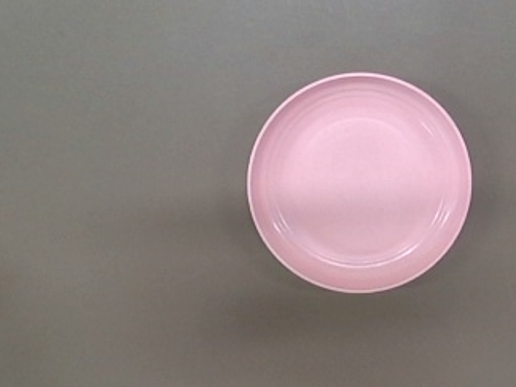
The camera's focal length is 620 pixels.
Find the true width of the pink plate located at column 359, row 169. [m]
I'd put it at 0.197 meters.
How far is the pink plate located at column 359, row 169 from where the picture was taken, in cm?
Roughly 56.4 centimeters from the viewpoint.
